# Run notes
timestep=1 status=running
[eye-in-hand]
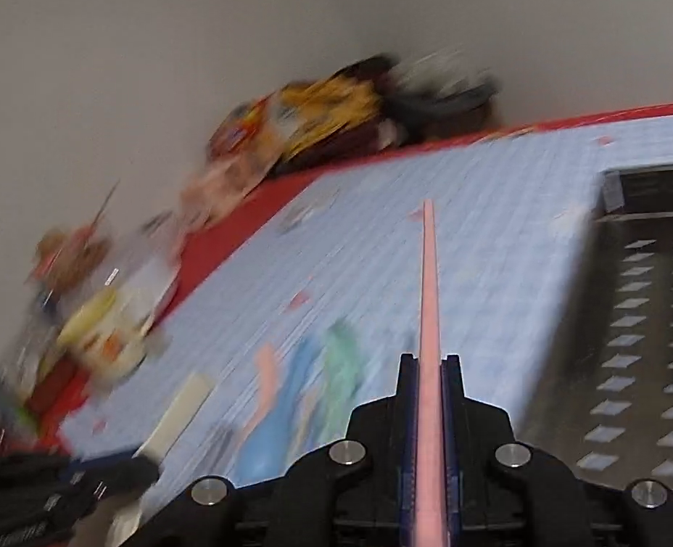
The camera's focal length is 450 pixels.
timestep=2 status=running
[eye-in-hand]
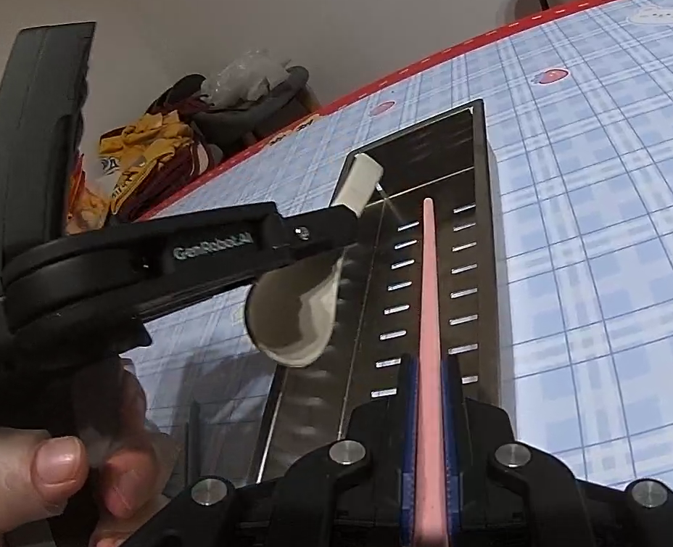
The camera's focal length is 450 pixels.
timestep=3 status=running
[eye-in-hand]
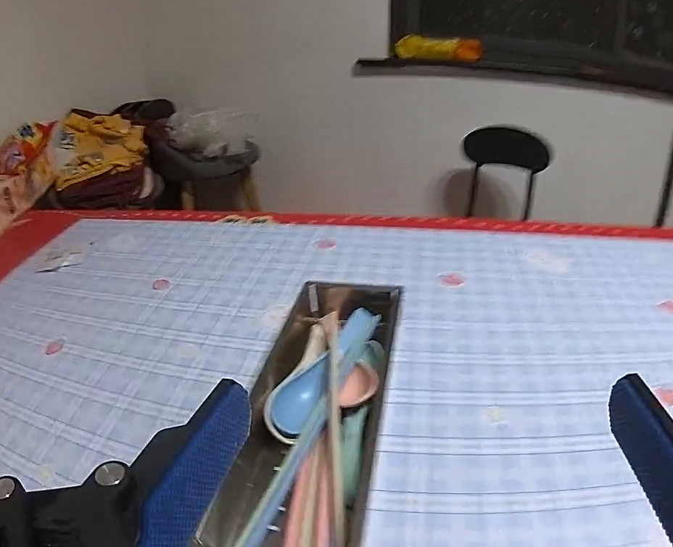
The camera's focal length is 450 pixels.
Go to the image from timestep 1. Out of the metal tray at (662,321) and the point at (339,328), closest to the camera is the metal tray at (662,321).
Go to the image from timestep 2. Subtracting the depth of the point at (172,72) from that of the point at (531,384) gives -114 centimeters.
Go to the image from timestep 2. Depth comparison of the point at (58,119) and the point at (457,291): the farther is the point at (457,291).
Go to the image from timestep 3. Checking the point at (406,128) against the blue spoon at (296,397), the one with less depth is the blue spoon at (296,397).
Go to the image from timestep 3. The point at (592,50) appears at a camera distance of 113 centimeters.
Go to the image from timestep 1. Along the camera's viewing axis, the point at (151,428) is 38 centimeters out.
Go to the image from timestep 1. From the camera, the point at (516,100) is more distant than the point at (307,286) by 73 centimeters.
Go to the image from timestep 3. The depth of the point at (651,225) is 125 centimeters.
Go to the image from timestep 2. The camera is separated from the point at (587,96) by 25 centimeters.
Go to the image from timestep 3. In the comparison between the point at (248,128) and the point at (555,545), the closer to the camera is the point at (555,545).
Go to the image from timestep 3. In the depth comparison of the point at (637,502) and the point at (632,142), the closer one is the point at (637,502).
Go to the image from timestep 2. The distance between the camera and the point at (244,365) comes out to 28 centimeters.
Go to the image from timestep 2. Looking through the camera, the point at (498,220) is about 22 centimeters away.
